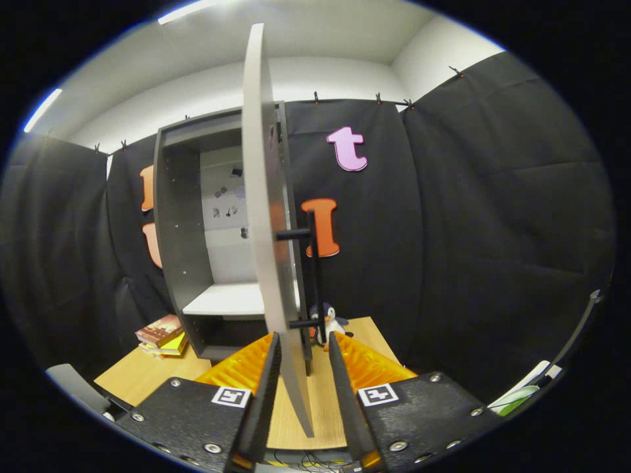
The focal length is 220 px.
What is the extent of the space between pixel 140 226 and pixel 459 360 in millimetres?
1905

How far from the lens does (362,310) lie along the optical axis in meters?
1.003

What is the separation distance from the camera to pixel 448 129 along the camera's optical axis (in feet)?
2.414

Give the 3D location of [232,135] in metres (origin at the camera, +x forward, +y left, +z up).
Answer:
(0.550, 0.246, 0.356)

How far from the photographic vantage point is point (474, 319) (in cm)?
69.8

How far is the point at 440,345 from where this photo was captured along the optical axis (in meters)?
0.858

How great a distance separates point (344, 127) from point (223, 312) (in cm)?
105.6

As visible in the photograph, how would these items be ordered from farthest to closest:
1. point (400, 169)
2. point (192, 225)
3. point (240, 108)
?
point (400, 169)
point (192, 225)
point (240, 108)

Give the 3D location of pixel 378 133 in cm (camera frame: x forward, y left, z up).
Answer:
(96.1, -33.2, 61.5)

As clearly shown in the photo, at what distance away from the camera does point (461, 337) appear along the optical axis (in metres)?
0.744

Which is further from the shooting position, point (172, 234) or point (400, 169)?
point (400, 169)

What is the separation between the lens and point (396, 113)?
0.924m

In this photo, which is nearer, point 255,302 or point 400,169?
point 255,302

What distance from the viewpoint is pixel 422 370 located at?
936 millimetres

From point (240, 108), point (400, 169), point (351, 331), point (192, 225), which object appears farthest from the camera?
point (400, 169)

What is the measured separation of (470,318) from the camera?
716 millimetres

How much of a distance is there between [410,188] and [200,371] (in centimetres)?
126.5

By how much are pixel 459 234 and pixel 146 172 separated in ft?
5.452

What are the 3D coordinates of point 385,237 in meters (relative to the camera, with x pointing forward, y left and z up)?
(0.974, -0.328, -0.003)

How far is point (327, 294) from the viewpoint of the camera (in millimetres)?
1009

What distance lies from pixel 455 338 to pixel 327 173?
3.683 ft

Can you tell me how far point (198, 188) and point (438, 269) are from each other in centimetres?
113.9

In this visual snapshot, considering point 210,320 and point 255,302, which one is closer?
point 255,302
